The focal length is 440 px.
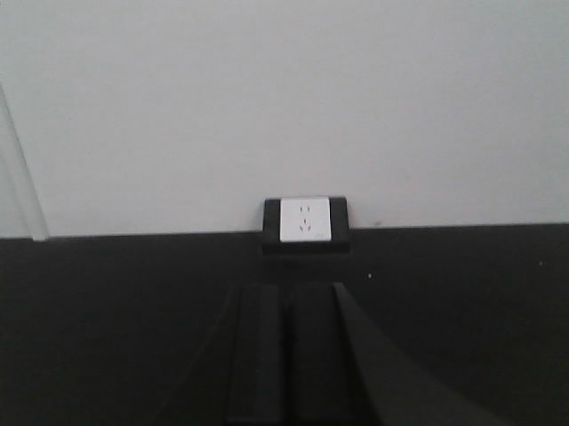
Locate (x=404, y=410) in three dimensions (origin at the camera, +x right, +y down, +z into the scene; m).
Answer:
(0.018, 0.032, 0.067)

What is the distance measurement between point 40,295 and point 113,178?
0.228 m

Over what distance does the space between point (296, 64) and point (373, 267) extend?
34.7 centimetres

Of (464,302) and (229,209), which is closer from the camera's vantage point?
(464,302)

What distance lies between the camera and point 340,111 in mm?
728

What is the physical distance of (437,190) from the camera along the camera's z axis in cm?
77.7

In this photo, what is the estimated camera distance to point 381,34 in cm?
67.8

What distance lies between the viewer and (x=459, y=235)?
0.768 m

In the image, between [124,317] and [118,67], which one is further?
[118,67]

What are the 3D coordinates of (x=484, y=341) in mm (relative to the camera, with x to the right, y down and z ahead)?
(241, 174, 539)

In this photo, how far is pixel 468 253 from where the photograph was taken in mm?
715

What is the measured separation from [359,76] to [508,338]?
430 millimetres

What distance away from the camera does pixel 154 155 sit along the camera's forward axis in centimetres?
77.6

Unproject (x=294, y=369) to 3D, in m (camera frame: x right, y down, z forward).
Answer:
(0.002, 0.033, 0.086)

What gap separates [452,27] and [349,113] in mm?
196

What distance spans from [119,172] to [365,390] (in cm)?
78.8

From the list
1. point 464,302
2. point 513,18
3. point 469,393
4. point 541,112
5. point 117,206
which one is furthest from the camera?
point 117,206

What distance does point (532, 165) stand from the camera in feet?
2.462

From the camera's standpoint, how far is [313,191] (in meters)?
0.789

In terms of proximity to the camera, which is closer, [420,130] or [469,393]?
[469,393]

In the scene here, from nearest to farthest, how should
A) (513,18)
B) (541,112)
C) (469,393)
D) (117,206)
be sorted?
(469,393)
(513,18)
(541,112)
(117,206)

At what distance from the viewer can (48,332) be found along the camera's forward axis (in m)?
0.604

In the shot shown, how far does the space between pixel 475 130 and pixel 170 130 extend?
1.677ft
